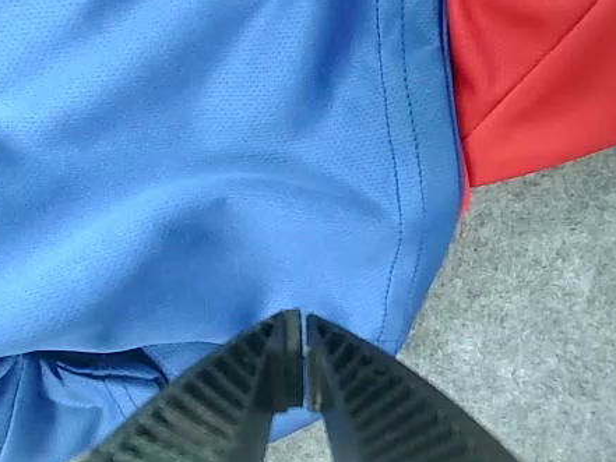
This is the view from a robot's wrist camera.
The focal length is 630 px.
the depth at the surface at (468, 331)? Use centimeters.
21.3 centimeters
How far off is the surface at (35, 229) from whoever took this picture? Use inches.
6.9 inches
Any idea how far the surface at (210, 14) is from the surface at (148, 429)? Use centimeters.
11.6 centimeters
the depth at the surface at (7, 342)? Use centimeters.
16.8 centimeters
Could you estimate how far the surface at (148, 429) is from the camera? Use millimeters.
96 millimeters
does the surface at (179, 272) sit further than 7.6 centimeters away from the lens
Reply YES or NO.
YES
